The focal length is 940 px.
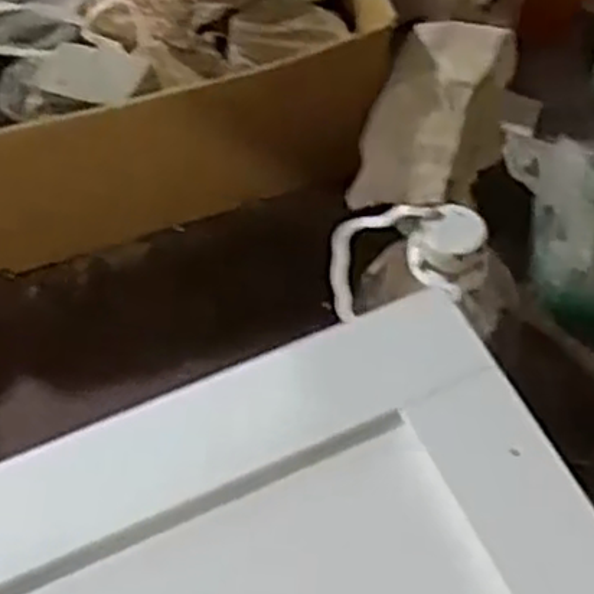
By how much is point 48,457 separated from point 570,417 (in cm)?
29.0

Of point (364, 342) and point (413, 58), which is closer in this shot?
point (364, 342)

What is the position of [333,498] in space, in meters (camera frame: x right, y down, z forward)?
(0.014, 0.076, 0.356)

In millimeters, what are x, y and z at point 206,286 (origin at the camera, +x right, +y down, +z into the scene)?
(-51, -6, 542)

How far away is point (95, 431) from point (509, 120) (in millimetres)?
390

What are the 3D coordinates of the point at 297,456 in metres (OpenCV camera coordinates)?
(0.000, 0.061, 0.364)

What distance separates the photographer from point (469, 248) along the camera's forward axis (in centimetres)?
43.5

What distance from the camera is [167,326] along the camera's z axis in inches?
21.15

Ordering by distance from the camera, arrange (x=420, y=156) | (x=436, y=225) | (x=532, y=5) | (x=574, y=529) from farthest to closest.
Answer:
(x=532, y=5), (x=420, y=156), (x=436, y=225), (x=574, y=529)

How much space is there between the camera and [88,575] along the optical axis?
0.34 meters

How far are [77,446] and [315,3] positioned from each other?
0.32m

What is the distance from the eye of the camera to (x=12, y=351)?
1.763 feet

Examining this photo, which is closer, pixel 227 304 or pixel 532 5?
pixel 227 304

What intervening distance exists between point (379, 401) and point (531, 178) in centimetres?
18.8

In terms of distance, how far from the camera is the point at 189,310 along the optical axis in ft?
1.76

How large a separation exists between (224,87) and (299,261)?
0.340 ft

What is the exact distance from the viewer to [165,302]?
21.46 inches

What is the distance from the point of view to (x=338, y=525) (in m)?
0.35

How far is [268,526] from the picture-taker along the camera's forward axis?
0.35 metres

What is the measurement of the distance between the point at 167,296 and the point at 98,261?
0.173ft

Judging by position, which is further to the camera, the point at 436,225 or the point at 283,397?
the point at 436,225

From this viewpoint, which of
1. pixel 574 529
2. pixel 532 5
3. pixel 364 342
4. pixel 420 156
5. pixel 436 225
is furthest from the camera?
pixel 532 5

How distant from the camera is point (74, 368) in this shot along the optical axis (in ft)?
1.75
